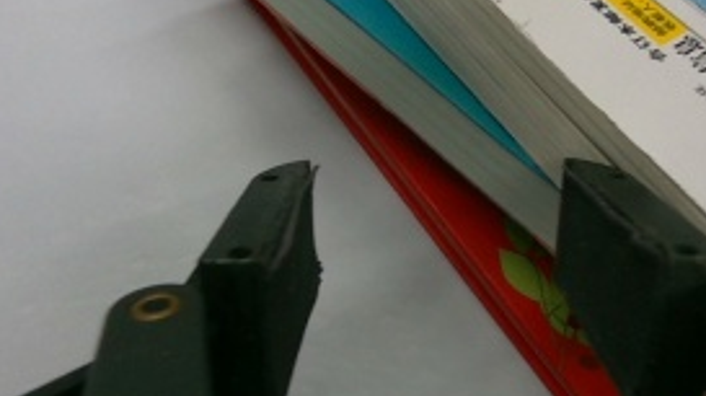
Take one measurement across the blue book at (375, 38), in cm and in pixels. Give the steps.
Actual span ≈ 2.0 cm
Edge pixels: (343, 71), (400, 14)
Span in pixels = √((400 - 343)² + (71 - 14)²) = 81 px
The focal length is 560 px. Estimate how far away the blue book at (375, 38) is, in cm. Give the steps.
Depth = focal length · actual span / span in pixels = 560 · 2.0 / 81 = 13.8 cm
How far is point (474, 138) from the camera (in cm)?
12.3
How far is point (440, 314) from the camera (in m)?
0.14
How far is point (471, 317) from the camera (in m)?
0.14
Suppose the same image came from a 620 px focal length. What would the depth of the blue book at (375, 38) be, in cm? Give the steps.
Depth = focal length · actual span / span in pixels = 620 · 2.0 / 81 = 15.3 cm
